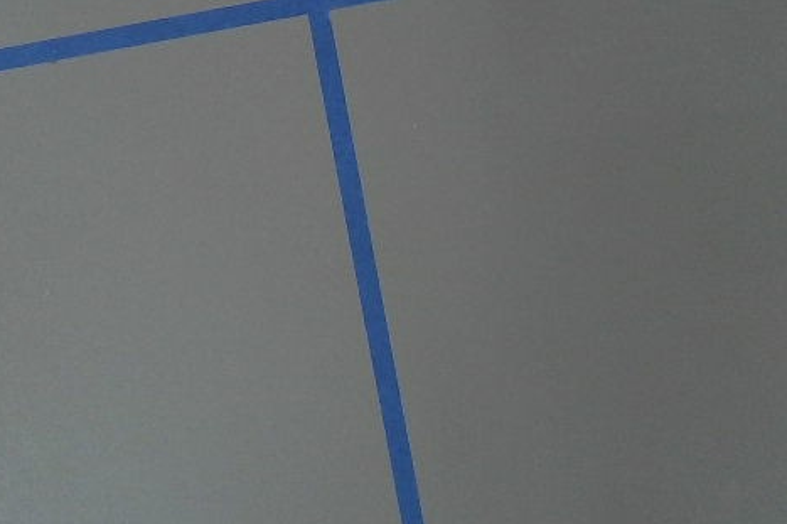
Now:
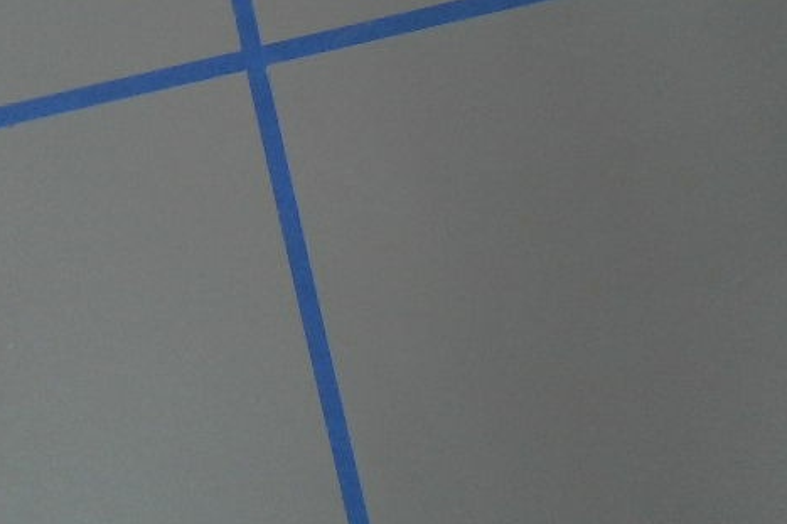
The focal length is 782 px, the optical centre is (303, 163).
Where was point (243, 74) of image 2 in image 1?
[304, 18]
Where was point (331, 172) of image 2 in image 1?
[393, 127]
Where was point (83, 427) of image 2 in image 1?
[121, 384]
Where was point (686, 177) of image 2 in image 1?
[770, 148]
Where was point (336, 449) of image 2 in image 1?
[386, 417]
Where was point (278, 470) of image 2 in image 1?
[324, 438]
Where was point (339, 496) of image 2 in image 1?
[387, 466]
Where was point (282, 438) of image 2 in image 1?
[329, 405]
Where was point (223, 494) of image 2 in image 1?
[265, 460]
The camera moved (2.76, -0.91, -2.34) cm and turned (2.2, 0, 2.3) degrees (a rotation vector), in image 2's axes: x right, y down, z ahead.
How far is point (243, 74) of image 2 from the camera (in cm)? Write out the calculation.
Same point in image 1: (304, 18)
Lens distortion: small
Corrected for the turn = (304, 18) rotated by (-2.2, 0, -2.3) degrees = (299, 49)
Shift in x = 299 - 243 = 56 px
Pixels from centre = 299 - 303 = -4 px
Depth = (focal length · move right - pixels from centre · move ahead) / shift = (782 · 2.76 - (-4) · (-2.34)) / 56 = (2158.32 - 9.36) / 56 = 2148.96 / 56 = 38.4 cm
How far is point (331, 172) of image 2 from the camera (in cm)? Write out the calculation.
Same point in image 1: (393, 127)
Lens distortion: small
Corrected for the turn = (393, 127) rotated by (-2.2, 0, -2.3) degrees = (392, 153)
Shift in x = 392 - 331 = 61 px
Pixels from centre = 392 - 303 = 89 px
Depth = (focal length · move right - pixels from centre · move ahead) / shift = (782 · 2.76 - 89 · (-2.34)) / 61 = (2158.32 - (-208.26)) / 61 = 2366.58 / 61 = 38.8 cm
